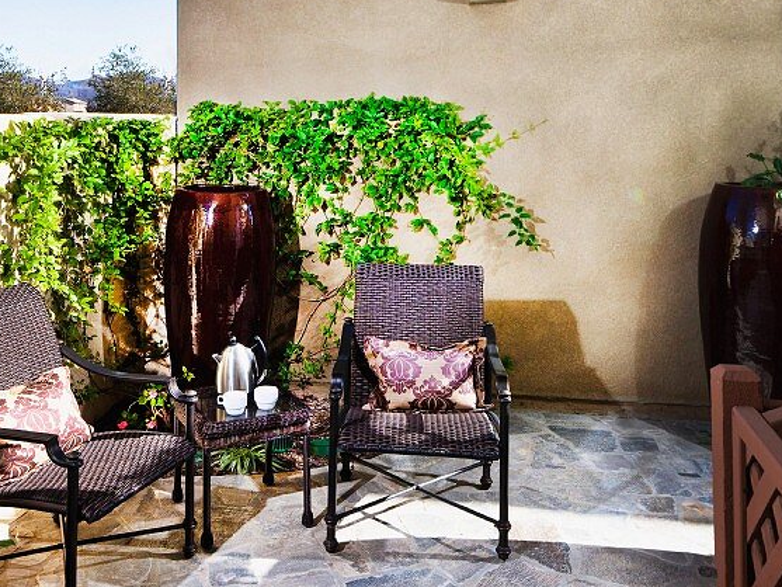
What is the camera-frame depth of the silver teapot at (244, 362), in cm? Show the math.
Opposite edges: (232, 336), (232, 390)
Real size across the line of sight ≈ 24.1 cm
Apparent size = 390 - 336 = 54 px
Focal length ≈ 890 px
Distance = focal length · real size / apparent size = 890 · 24.1 / 54 = 397.2 cm
